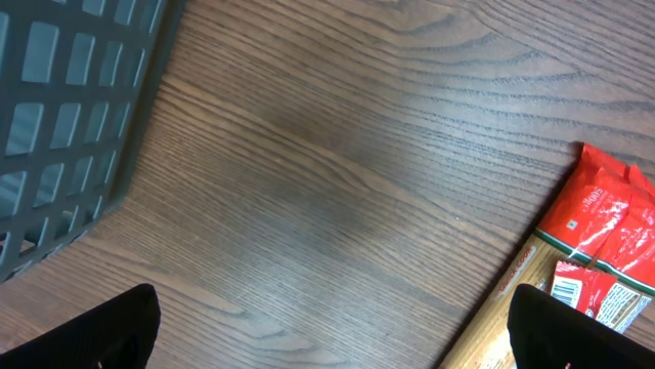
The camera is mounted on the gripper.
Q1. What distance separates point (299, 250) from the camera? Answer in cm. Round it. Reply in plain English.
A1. Point (299, 250) is at a depth of 28 centimeters.

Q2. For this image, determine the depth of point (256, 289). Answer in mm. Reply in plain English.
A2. Point (256, 289) appears at a camera distance of 292 millimeters.

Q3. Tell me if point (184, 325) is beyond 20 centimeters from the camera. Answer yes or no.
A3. Yes

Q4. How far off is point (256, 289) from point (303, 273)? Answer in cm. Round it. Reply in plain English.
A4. Point (303, 273) and point (256, 289) sit about 5 centimeters from each other.

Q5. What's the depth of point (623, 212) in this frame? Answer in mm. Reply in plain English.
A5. Point (623, 212) has a depth from the camera of 209 millimeters.

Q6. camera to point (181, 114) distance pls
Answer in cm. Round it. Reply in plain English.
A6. In this image, the depth of point (181, 114) is roughly 27 centimeters.

